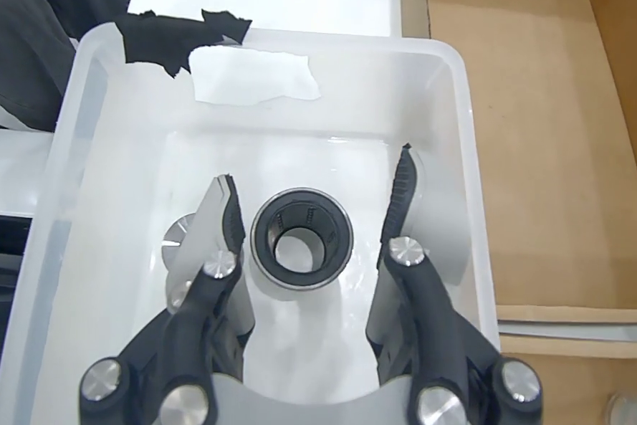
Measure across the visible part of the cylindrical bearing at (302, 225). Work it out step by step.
Real span: about 5.1 cm
Edge pixels: (302, 188), (302, 289)
Span in pixels = 289 - 188 = 101 px
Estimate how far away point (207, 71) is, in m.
0.199
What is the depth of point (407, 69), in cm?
19.4
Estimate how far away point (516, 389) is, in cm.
6.6
